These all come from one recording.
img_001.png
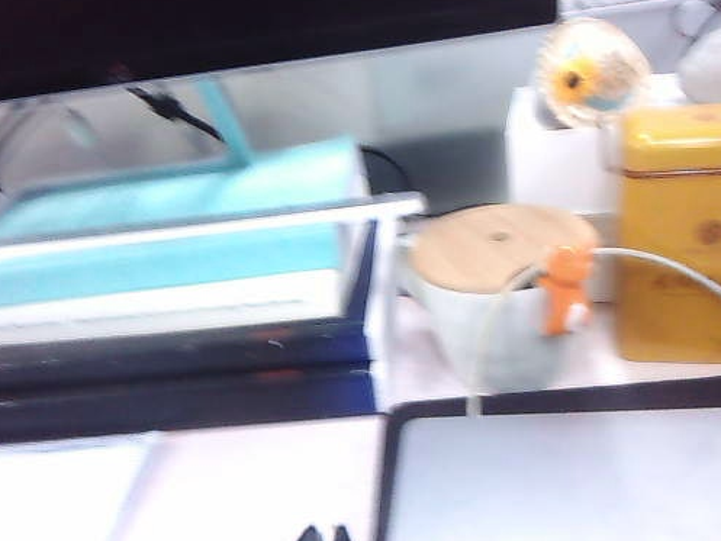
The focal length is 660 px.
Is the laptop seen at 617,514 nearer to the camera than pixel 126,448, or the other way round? laptop seen at 617,514
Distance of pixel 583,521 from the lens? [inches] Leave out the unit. 9.9
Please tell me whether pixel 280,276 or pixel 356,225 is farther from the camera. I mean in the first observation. pixel 356,225
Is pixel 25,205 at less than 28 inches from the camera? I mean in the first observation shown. Yep
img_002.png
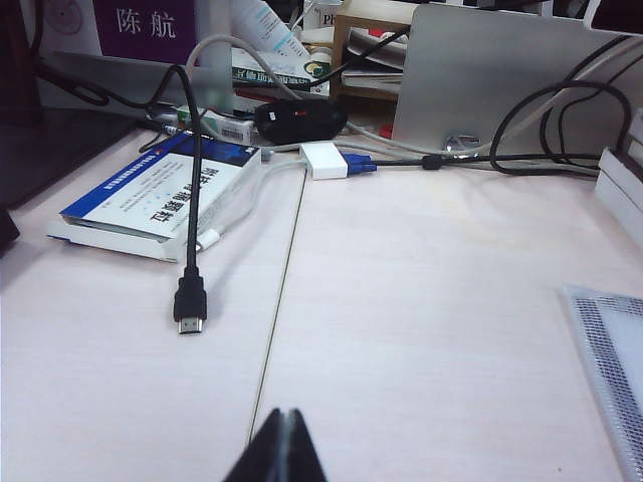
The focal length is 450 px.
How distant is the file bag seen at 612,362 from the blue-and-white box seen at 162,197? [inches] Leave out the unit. 13.8
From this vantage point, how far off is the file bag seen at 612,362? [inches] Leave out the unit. 11.8
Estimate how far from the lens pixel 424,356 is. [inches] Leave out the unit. 11.4
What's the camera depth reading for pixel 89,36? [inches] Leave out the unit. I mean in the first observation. 15.7
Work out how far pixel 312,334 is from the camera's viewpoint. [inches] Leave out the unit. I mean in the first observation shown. 14.6
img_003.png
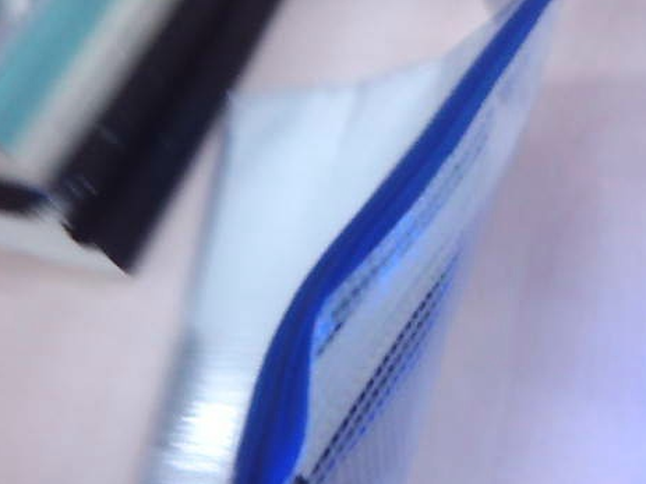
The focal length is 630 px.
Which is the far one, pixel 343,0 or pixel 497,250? pixel 343,0
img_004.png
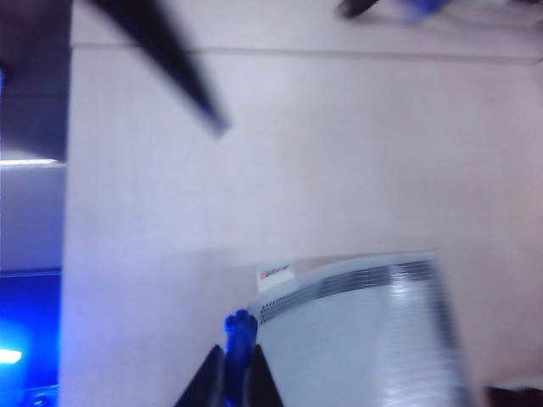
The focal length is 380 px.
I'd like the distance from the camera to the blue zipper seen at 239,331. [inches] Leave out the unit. 3.8
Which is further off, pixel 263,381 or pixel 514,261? pixel 514,261
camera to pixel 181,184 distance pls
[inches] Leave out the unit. 12.4
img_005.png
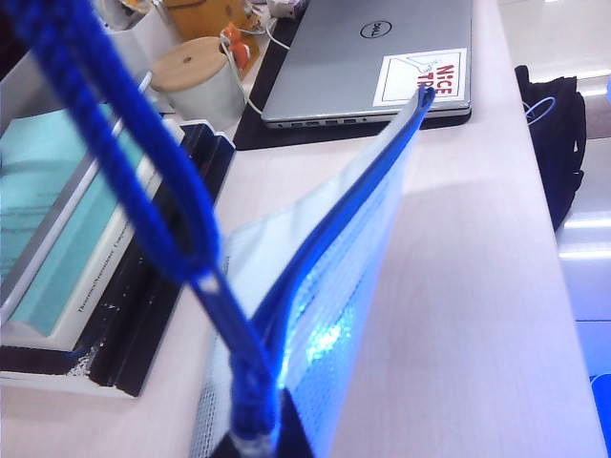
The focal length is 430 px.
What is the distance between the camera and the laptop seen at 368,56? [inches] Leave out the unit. 20.2
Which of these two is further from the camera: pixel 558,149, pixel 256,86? pixel 558,149
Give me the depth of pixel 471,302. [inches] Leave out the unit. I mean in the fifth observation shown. 12.6
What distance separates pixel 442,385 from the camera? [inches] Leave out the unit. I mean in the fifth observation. 11.4
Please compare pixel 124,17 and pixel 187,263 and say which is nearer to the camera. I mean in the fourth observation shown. pixel 124,17
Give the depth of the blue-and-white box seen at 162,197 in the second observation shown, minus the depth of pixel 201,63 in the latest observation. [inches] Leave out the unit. -4.9
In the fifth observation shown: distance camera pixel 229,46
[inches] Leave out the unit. 20.2
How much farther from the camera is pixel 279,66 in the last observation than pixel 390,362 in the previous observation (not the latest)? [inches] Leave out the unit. 11.2
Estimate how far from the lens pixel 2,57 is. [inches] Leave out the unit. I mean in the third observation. 11.9
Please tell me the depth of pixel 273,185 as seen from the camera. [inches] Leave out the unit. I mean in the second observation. 18.1
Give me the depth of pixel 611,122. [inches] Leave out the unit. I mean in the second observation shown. 20.5
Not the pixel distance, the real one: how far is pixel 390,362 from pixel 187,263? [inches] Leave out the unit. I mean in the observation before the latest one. 7.0
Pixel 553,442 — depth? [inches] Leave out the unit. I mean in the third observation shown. 9.9
